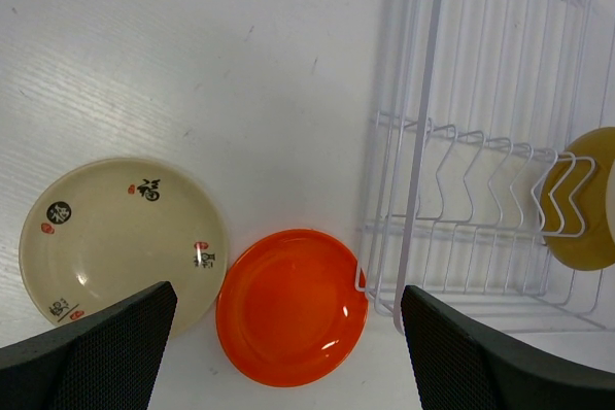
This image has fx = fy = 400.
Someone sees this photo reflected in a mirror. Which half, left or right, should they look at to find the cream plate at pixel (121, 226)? right
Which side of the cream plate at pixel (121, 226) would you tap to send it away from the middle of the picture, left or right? right
